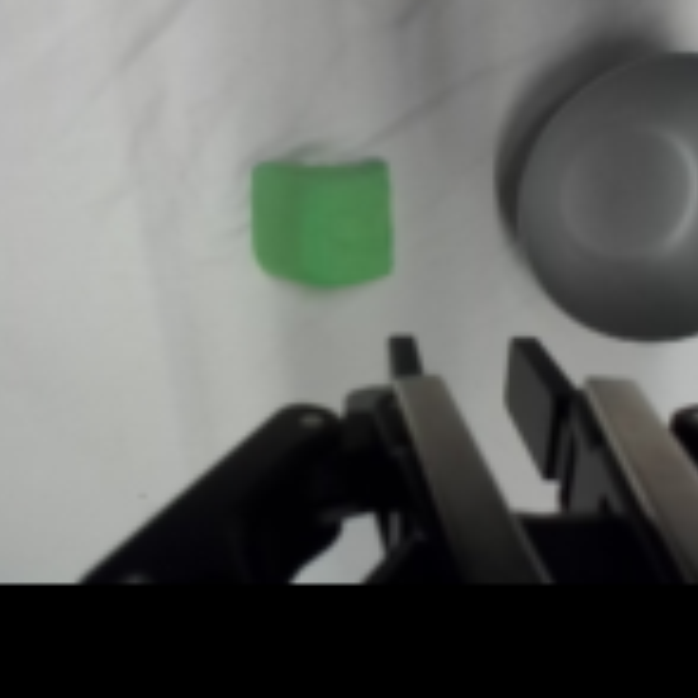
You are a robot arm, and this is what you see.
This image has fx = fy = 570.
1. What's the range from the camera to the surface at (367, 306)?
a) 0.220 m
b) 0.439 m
b) 0.439 m
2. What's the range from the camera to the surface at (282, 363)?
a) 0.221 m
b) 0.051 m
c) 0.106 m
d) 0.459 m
d) 0.459 m
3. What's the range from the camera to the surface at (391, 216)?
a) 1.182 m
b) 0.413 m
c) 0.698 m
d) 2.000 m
b) 0.413 m
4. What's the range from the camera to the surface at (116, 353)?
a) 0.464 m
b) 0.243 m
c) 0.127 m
a) 0.464 m
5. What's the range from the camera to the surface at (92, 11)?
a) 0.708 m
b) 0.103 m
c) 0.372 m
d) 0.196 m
c) 0.372 m
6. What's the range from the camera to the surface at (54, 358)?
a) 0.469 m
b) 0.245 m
a) 0.469 m
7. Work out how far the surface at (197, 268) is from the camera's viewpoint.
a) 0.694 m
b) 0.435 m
b) 0.435 m
